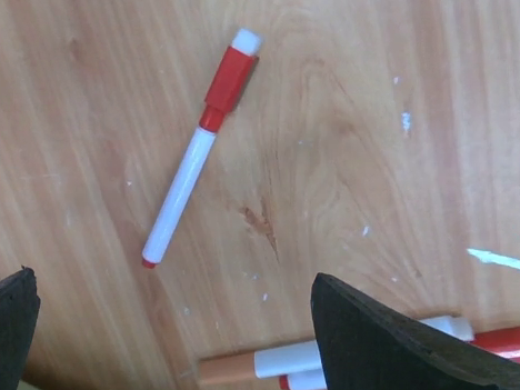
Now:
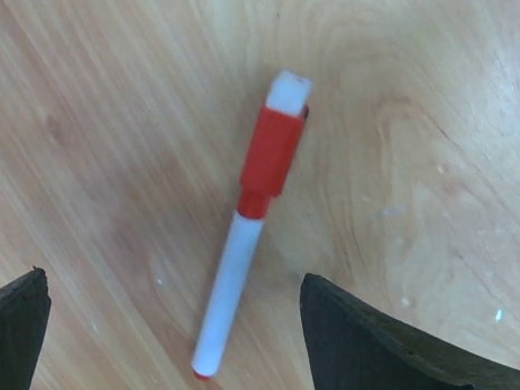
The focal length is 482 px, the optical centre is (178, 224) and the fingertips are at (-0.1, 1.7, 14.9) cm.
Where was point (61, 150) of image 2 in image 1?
[77, 66]
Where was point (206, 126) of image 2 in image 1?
[187, 61]
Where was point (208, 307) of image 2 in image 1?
[162, 208]
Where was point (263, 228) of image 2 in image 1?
[215, 142]
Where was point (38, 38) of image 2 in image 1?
out of view
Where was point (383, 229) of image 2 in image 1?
[297, 155]
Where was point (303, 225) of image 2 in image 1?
[243, 146]
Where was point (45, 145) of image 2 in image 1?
[65, 60]
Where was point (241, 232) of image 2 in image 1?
[199, 140]
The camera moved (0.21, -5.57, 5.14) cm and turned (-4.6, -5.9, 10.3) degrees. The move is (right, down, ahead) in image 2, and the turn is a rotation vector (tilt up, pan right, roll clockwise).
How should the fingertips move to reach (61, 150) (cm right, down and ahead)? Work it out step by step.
Same point in image 1: (77, 66)
Lens distortion: small
With the camera's turn undone = (77, 66) rotated by (4.6, 5.9, -10.3) degrees = (95, 42)
Shift in y = 42 - 150 = -108 px
Pixels from centre = 42 - 224 = -182 px
Depth = (focal length * move down - pixels from centre * move ahead) / shift = (482 * (-5.57) - (-182) * 5.14) / (-108) = (-2684.74 - (-935.48)) / (-108) = -1749.26 / (-108) = 16.2 cm
Right of the camera = (x - centre x) * depth / focal length = (61 - 178) * 16.2 / 482 = -3.9 cm
Down from the camera = (y - centre y) * depth / focal length = (150 - 224) * 16.2 / 482 = -2.5 cm
Offset = (right, down, depth) - fingertips = (-3.9, -2.5, 16.2) - (-0.1, 1.7, 14.9) = (-3.8, -4.2, 1.3) cm
Between the fingers? no
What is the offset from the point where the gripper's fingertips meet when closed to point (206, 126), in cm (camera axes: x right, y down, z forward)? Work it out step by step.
Same point in image 1: (187, 61)
Lens distortion: small
With the camera's turn undone = (187, 61) rotated by (4.6, 5.9, -10.3) degrees = (204, 12)
Shift in y = 12 - 126 = -114 px
Pixels from centre = 12 - 224 = -212 px
Depth = (focal length * move down - pixels from centre * move ahead) / shift = (482 * (-5.57) - (-212) * 5.14) / (-114) = (-2684.74 - (-1089.68)) / (-114) = -1595.06 / (-114) = 14.0 cm
Right of the camera = (x - centre x) * depth / focal length = (206 - 178) * 14.0 / 482 = 0.8 cm
Down from the camera = (y - centre y) * depth / focal length = (126 - 224) * 14.0 / 482 = -2.8 cm
Offset = (right, down, depth) - fingertips = (0.8, -2.8, 14.0) - (-0.1, 1.7, 14.9) = (0.9, -4.5, -0.9) cm
Between the fingers? no
